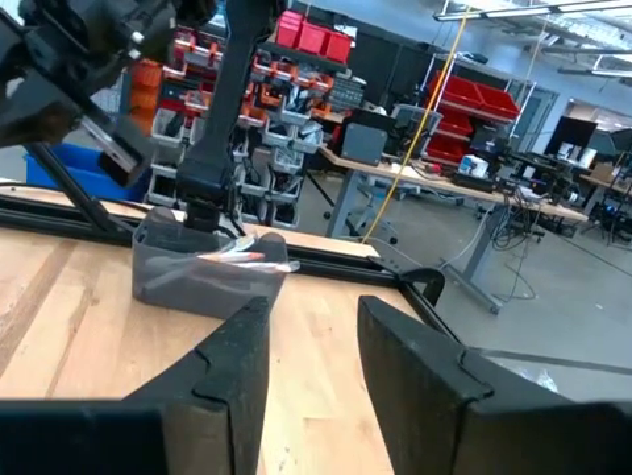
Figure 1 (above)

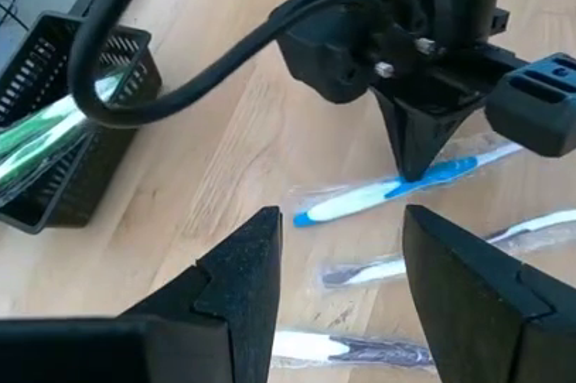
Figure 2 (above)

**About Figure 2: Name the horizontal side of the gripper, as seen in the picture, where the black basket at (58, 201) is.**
left

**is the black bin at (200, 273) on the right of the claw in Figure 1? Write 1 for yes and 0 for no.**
0

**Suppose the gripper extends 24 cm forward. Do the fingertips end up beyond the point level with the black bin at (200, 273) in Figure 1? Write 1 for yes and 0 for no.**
0

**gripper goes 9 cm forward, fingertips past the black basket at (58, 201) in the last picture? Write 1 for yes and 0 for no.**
0

